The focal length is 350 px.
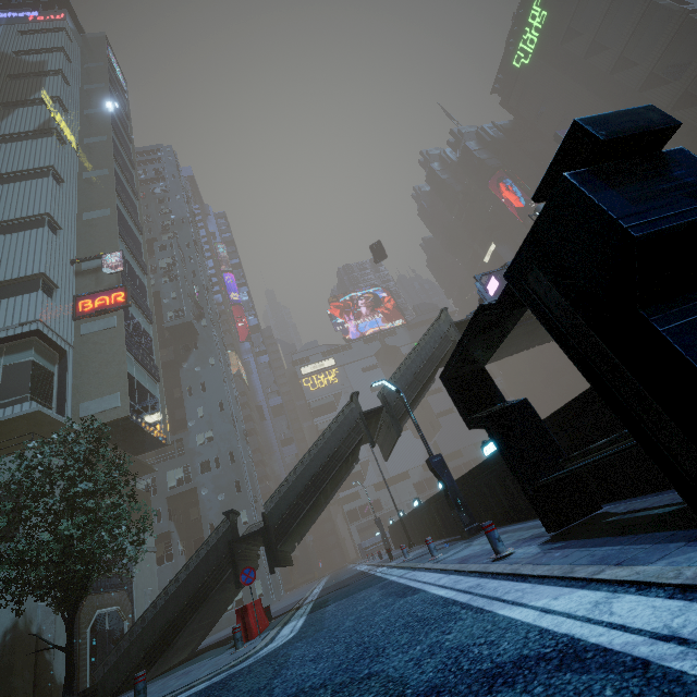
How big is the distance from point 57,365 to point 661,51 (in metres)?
78.7

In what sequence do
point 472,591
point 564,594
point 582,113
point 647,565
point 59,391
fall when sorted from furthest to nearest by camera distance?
point 582,113 > point 59,391 > point 472,591 > point 564,594 > point 647,565

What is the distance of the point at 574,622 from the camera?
8.68 feet

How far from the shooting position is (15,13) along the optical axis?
42.8m

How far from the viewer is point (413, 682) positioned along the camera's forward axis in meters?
2.85

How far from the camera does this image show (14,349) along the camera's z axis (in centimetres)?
1934

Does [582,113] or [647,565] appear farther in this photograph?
[582,113]

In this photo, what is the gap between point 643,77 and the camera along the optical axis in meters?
50.9

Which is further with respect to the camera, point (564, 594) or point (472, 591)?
point (472, 591)

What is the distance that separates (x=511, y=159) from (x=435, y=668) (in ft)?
309

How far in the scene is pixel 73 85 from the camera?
125 ft

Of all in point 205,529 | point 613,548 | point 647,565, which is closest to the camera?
point 647,565

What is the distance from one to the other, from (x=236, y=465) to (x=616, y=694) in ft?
123

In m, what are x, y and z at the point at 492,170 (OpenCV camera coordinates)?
(33.00, -40.72, 79.69)

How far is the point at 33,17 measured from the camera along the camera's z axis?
42500 millimetres

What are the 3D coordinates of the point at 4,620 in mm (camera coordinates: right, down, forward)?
(-12671, 10020, 12852)

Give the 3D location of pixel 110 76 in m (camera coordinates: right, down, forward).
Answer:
(-30.11, -34.38, 44.09)

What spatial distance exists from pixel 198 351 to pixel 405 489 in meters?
55.3

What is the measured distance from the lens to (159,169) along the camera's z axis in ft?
201

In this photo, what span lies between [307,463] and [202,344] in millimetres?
32244

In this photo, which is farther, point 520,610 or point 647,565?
point 520,610

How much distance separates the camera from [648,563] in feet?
10.3

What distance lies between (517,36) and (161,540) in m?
99.8
